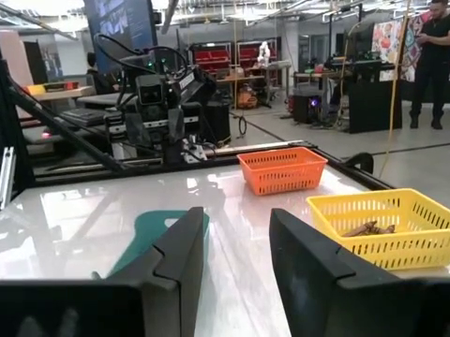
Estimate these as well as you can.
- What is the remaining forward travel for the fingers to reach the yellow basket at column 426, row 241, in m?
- 0.176 m.
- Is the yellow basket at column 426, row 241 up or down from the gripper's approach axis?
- Down.
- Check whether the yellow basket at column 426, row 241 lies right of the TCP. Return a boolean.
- True
